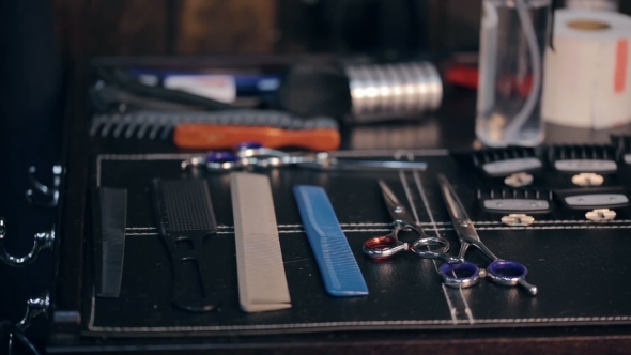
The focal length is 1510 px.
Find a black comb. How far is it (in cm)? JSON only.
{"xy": [186, 238], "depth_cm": 113.6}
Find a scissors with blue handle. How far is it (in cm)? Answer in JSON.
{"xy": [473, 238], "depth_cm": 112.5}
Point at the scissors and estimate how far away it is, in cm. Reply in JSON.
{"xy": [285, 159], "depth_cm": 130.2}
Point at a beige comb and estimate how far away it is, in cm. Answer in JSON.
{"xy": [257, 245], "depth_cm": 112.6}
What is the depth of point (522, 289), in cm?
107.1
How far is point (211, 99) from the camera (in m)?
1.412
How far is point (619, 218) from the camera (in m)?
1.194
